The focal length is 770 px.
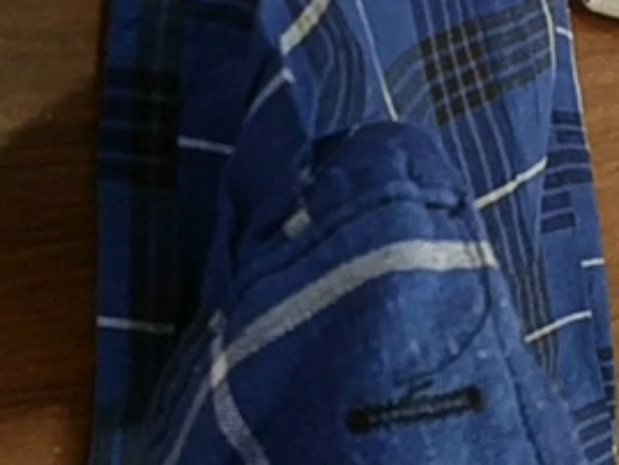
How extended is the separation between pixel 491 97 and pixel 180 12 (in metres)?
0.129

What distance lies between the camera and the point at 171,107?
250mm

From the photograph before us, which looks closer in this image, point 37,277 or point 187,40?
point 37,277

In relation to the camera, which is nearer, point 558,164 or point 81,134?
point 81,134

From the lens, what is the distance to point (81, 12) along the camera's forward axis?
0.815 ft

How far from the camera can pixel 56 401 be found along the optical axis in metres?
0.227

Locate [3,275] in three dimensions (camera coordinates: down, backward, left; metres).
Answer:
(0.014, -0.222, 0.093)

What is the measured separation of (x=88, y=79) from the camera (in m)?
0.247

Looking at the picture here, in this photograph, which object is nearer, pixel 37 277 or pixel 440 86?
pixel 37 277

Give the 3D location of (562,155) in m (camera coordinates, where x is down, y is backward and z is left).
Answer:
(-0.037, -0.381, -0.130)

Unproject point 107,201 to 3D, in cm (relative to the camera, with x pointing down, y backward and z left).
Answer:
(-1.0, -23.8, 6.4)

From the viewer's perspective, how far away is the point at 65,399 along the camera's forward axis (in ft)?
0.750

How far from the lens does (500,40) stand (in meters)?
0.302

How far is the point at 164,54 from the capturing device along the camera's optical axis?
251mm

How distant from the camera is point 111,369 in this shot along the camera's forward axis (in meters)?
0.231

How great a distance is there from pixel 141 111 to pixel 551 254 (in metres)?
0.218

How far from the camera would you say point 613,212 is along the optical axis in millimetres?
421

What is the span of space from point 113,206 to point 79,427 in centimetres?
7.1

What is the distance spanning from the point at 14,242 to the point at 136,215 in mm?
40

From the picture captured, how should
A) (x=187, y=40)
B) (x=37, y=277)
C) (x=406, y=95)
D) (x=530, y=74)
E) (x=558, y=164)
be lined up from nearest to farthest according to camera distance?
(x=37, y=277)
(x=187, y=40)
(x=406, y=95)
(x=530, y=74)
(x=558, y=164)

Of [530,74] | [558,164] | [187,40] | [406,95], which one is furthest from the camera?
[558,164]

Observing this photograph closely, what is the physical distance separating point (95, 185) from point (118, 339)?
0.167 feet

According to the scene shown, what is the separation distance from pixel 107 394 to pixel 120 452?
18mm
